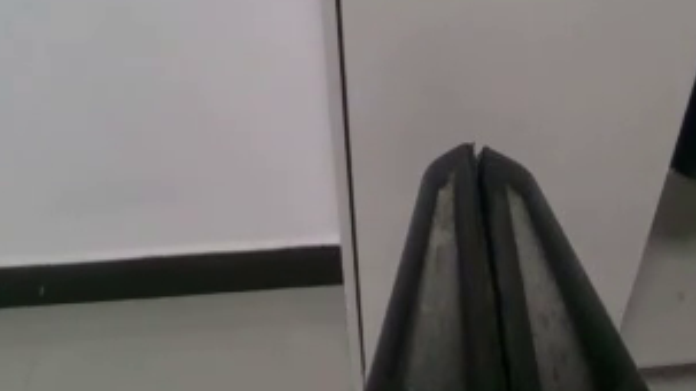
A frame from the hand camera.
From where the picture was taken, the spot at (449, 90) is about 446 mm away.
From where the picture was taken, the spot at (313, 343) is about 860 mm away.
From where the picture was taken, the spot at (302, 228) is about 864 mm away.
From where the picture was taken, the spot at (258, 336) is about 869 mm away.
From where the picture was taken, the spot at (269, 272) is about 897 mm away.
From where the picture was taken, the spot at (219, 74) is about 728 mm away.
